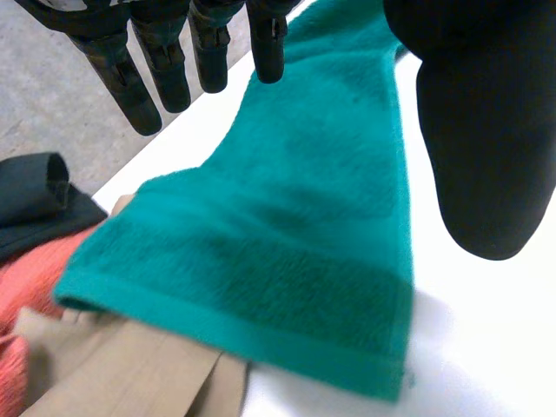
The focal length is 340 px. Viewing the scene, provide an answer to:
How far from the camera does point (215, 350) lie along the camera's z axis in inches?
7.02

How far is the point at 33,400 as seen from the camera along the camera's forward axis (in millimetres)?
182

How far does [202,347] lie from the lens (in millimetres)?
180

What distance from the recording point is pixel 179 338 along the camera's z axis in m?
0.182

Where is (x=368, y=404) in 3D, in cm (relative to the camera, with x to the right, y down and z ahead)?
(3.9, 8.3, 14.6)

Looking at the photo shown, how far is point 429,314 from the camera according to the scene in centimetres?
16.0

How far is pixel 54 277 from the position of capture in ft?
0.893

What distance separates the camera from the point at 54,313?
9.97 inches

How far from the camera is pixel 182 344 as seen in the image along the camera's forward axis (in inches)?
7.09

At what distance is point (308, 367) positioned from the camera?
6.36 inches
